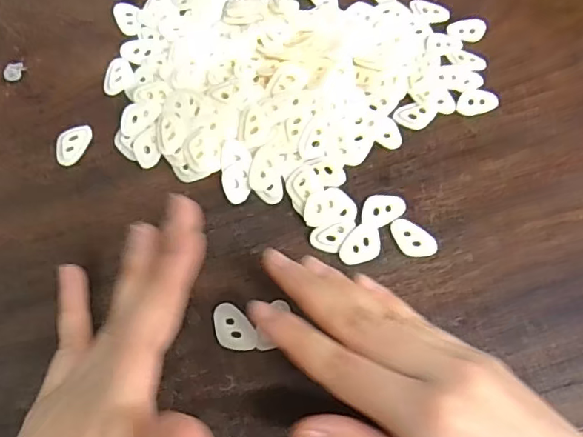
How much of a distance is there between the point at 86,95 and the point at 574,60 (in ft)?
1.002

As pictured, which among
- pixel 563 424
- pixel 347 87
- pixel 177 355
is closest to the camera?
pixel 563 424

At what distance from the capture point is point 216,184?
293 millimetres

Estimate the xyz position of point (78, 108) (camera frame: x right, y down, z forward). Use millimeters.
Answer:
(-123, -64, 306)

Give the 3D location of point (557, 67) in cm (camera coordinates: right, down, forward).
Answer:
(16.9, -9.6, 35.3)

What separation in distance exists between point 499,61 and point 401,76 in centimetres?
7.1

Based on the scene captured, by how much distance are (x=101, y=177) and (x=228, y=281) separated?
3.63 inches

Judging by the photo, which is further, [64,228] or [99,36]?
[99,36]

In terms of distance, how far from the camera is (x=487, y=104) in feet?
1.090

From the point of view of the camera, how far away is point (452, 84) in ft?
1.095

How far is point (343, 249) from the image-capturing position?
0.286 m

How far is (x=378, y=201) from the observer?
0.300 meters

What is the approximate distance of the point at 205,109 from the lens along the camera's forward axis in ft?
0.991

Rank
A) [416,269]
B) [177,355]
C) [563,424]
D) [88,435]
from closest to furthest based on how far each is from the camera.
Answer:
[88,435]
[563,424]
[177,355]
[416,269]

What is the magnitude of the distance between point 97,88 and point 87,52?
27mm

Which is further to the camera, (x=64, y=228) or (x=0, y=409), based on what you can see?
(x=64, y=228)

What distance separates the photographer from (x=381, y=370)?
21.5 centimetres

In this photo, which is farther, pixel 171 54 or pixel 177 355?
pixel 171 54

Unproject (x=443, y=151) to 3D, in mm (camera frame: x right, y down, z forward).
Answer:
(88, -39, 319)

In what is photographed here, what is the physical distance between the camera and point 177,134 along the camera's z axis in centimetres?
29.5

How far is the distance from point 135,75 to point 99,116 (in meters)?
0.033

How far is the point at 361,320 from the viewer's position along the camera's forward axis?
229 mm

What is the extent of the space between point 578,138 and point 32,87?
1.066 ft
